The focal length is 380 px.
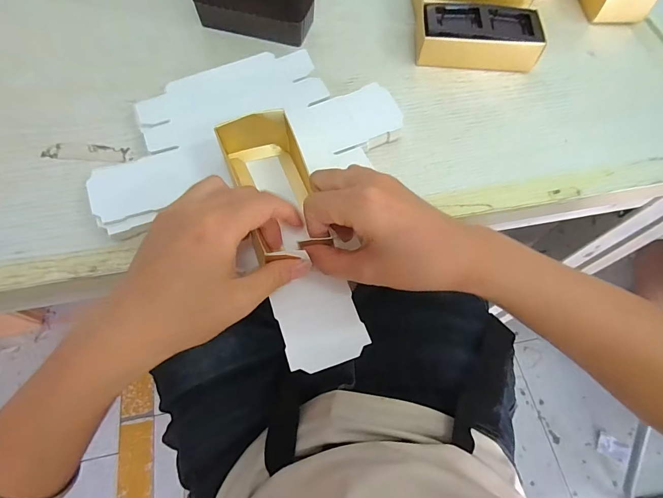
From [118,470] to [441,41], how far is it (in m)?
1.013

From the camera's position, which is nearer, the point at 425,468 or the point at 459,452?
the point at 425,468

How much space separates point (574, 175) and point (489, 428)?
0.243m

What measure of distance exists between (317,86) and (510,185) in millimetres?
188

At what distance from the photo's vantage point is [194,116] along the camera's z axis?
1.043 ft

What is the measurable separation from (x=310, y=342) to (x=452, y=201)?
16.1 cm

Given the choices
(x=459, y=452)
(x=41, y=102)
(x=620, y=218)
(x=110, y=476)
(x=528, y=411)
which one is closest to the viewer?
(x=459, y=452)

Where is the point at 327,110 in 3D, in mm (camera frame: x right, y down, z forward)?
(-4, -119, 322)

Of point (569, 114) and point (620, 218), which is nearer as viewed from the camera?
point (569, 114)

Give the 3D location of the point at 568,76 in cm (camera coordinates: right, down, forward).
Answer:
(23.7, -17.1, 37.4)

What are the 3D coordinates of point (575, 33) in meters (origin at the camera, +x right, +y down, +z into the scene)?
(0.261, -0.231, 0.402)

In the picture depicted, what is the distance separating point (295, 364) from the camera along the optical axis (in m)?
0.229

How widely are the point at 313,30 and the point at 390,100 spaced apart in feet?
0.474

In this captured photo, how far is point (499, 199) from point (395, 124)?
0.106 meters

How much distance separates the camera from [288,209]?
0.230m

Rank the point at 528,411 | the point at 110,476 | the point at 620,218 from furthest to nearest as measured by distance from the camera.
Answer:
the point at 528,411, the point at 110,476, the point at 620,218

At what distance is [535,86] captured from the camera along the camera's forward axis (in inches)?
14.47

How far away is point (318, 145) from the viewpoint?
1.008ft

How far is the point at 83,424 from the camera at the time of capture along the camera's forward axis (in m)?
0.189

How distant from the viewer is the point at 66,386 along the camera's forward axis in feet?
0.612

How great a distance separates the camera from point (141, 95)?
1.168 ft

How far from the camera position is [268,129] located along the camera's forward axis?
0.281 m

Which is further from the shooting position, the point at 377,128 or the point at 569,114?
the point at 569,114
